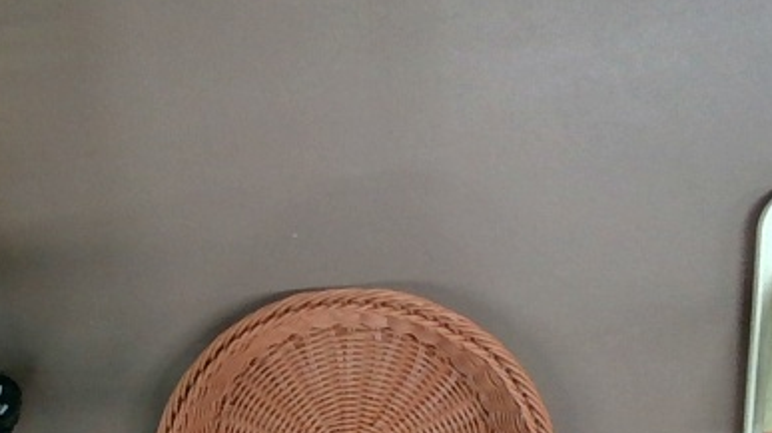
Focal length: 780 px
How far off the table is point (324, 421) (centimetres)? It's 1.5 centimetres up.
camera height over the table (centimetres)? It's 56.9 centimetres up.
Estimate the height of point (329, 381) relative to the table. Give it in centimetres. Its height is 1.6 centimetres.
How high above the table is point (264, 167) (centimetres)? It's 0.0 centimetres up.
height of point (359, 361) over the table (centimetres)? It's 1.6 centimetres up.
